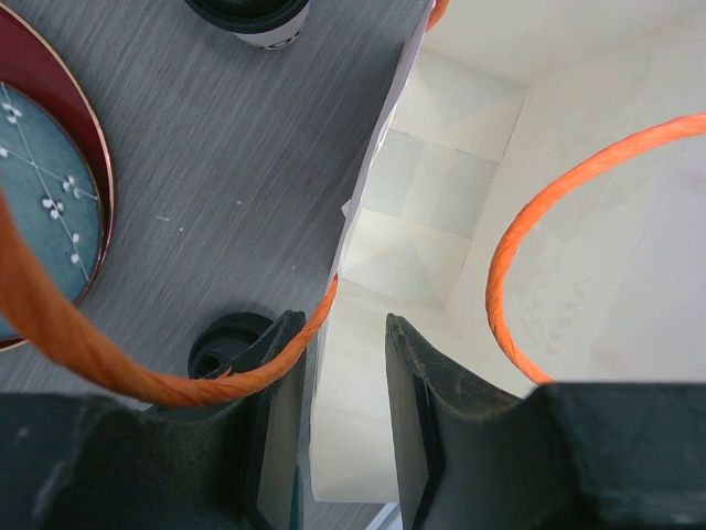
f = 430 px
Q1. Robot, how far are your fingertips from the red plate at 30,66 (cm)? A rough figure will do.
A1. around 35 centimetres

